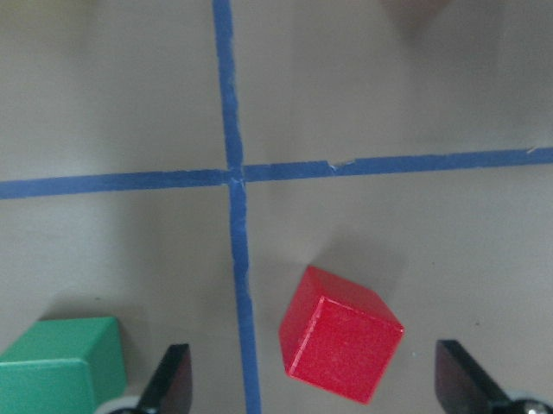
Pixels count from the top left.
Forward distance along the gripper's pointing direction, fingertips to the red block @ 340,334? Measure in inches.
Approximately 1.9 inches
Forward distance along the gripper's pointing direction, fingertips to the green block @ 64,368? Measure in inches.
Approximately 1.3 inches
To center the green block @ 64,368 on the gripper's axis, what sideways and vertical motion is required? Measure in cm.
11.8 centimetres to the left; 2.6 centimetres down
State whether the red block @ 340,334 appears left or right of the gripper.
Right
